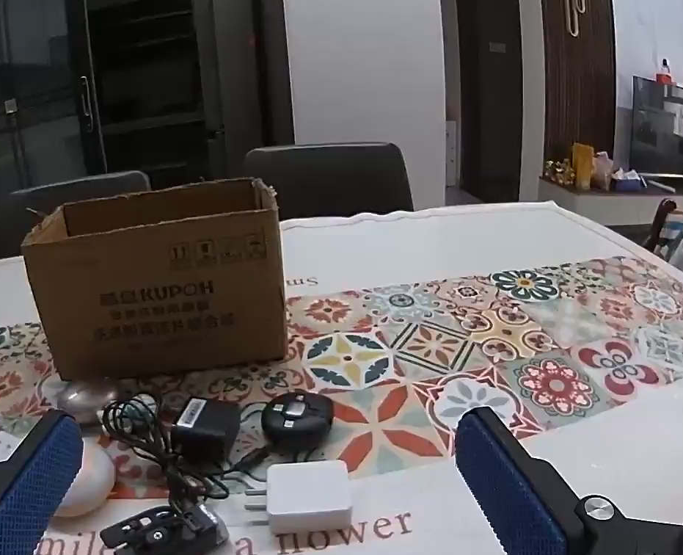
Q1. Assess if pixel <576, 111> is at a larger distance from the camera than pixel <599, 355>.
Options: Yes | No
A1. Yes

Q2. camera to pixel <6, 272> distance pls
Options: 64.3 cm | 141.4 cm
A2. 64.3 cm

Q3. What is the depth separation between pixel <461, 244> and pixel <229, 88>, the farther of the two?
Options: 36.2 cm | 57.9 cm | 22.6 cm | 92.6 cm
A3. 92.6 cm

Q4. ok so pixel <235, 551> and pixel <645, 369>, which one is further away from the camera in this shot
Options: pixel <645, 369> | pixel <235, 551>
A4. pixel <645, 369>

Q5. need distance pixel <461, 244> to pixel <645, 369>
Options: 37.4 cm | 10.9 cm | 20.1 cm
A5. 37.4 cm

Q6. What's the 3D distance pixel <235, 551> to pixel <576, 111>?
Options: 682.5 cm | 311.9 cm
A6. 311.9 cm

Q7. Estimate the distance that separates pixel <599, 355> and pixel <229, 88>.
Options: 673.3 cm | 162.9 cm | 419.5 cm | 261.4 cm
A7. 162.9 cm

